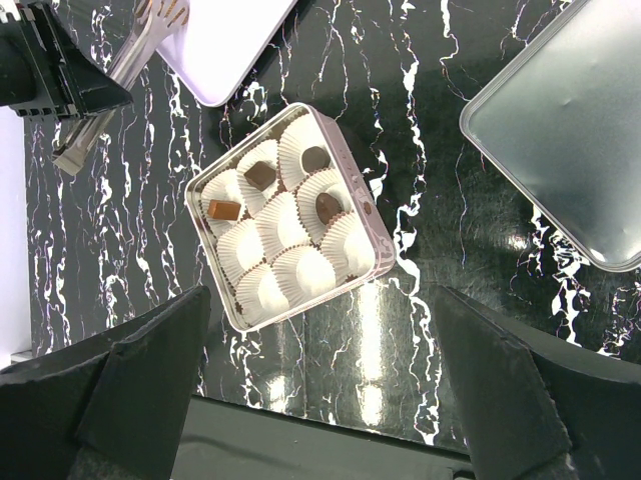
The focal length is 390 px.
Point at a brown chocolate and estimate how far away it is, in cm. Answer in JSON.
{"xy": [261, 175], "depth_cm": 43.6}
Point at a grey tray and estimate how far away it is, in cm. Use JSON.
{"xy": [555, 120], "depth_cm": 32.1}
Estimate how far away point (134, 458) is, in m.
0.091
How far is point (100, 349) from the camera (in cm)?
8.6
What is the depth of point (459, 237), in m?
0.360
